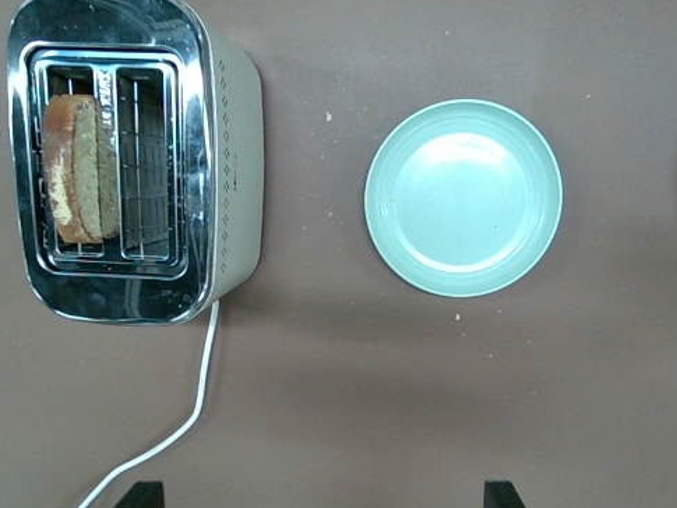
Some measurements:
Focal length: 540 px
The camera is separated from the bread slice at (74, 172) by 37 cm.
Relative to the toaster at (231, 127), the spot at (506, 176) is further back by 11 cm.
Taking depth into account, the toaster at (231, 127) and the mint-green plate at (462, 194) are 25 cm apart.
